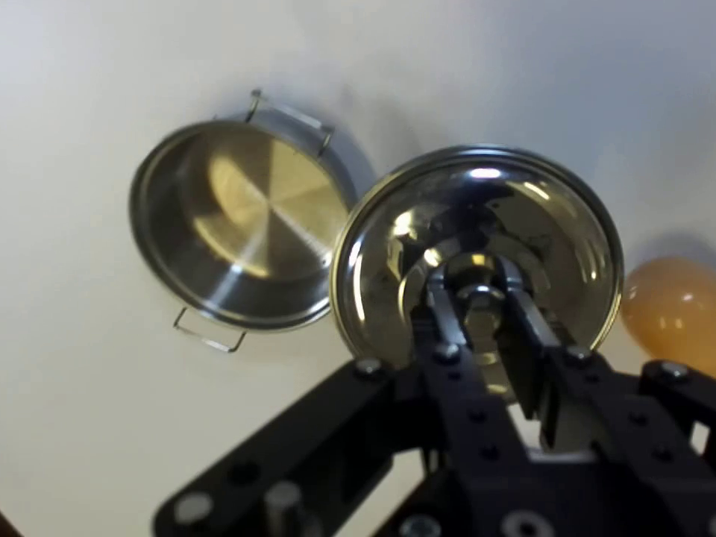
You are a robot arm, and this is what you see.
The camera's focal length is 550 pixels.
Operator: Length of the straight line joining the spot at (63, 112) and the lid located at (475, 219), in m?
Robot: 0.206
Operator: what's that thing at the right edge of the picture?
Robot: it's a smooth, shiny orange object with a rounded shape, partly cut off by the edge.
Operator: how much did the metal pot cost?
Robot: i can't tell what the pot cost from a photo.
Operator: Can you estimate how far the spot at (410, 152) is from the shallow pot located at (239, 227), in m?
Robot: 0.095
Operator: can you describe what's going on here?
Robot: a black gripper is reaching in from the bottom and its fingers are at the knob of a shiny metal lid. next to the lid is an open, empty metal pot with wire handles, and there's a rounded orange object on the other side. everything is on a plain white surface.
